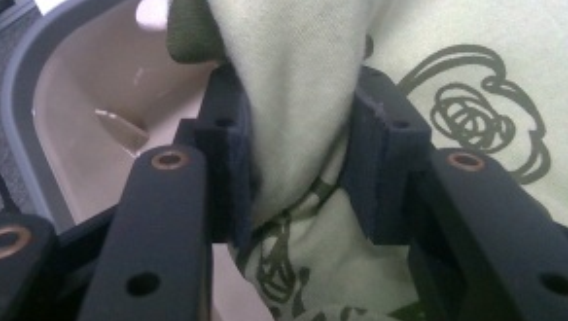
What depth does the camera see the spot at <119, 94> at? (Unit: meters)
0.196 meters
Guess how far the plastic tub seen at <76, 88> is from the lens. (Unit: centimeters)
17.2 centimeters
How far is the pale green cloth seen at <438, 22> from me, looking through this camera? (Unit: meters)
0.111 meters
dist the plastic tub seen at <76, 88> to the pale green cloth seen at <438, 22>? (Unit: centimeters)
14.2 centimeters
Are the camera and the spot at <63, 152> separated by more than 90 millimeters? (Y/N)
Y
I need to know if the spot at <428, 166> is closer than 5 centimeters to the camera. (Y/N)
N
